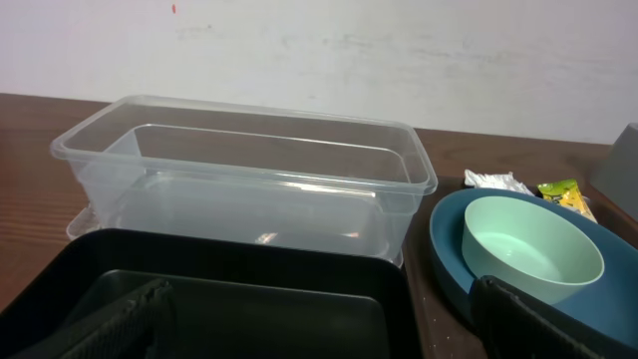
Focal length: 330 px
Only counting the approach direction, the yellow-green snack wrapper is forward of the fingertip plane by 29.7cm.
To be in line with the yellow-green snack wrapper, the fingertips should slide 31.2cm to the right.
